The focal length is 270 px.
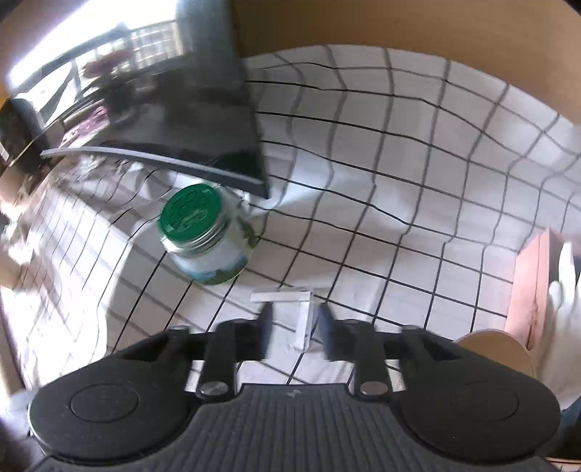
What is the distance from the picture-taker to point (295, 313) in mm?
255

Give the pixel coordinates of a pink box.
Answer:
[532,279]

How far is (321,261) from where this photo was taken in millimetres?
272

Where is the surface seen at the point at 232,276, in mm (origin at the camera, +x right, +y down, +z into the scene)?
(-60, 26, 254)

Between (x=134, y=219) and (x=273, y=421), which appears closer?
(x=273, y=421)

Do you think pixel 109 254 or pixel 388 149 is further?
pixel 109 254

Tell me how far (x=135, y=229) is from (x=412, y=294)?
32.2cm

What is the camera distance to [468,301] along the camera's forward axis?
0.221 meters

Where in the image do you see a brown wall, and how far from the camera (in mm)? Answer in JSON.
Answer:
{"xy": [399, 32], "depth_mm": 151}

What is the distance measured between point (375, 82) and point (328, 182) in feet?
0.348

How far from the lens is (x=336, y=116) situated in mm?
232

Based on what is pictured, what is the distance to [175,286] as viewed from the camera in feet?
0.943

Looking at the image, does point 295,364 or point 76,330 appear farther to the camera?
point 76,330

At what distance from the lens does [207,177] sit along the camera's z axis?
21.8 cm

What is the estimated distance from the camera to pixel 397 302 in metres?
0.237

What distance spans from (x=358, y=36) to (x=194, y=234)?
21.9 cm

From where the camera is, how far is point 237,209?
0.798 ft

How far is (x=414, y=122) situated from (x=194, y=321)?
0.291m

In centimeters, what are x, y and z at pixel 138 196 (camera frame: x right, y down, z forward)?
(-23.5, -7.9, 35.2)
